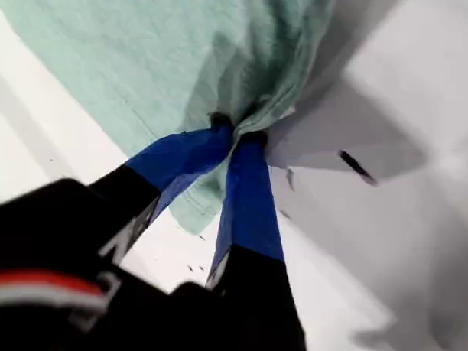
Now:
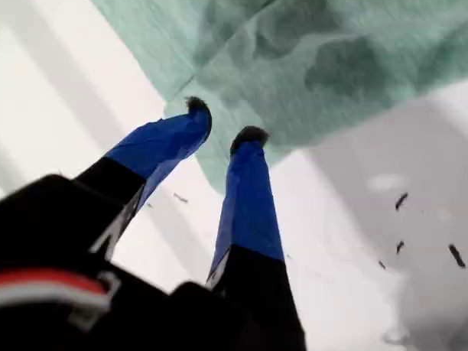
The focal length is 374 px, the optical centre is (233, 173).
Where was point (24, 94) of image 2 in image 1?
[3, 156]
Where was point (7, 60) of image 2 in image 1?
out of view
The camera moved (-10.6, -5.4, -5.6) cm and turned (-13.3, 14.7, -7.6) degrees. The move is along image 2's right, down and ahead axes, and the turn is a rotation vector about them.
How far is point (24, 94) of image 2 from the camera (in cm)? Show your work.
Match in image 1: (3, 156)
Lens distortion: small
Without the rotation = (3, 156) rotated by (13.3, -14.7, 7.6) degrees = (-165, 3)
Parallax in x = -165 - 24 = -189 px
Pixels from centre = -165 - 233 = -398 px
Depth = (focal length · move right - pixels from centre · move ahead) / parallax = (374 · (-10.6) - (-398) · (-5.6)) / (-189) = (-3964.4 - 2228.8) / (-189) = -6193.2 / (-189) = 32.8 cm
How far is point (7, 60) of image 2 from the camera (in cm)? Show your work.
Match in image 1: out of view, so can't triangulate
Depth by eye ≈ 31.3 cm
